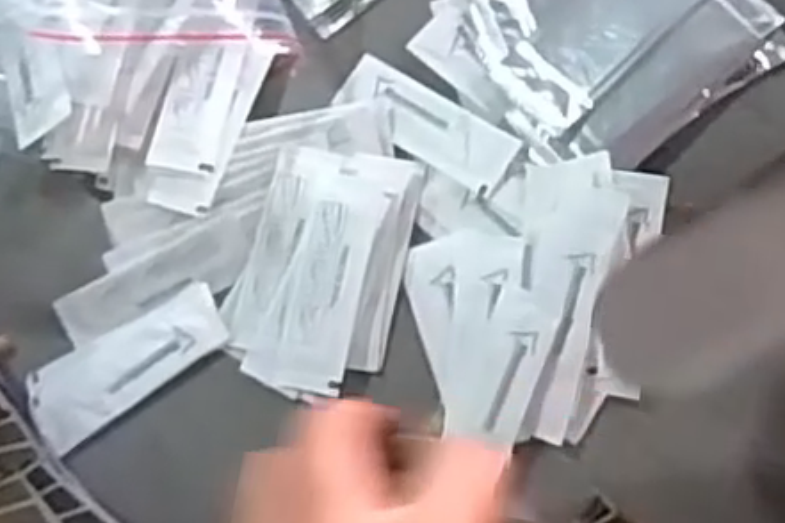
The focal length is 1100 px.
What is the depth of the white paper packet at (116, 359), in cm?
48.8
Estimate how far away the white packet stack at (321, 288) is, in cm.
48.3
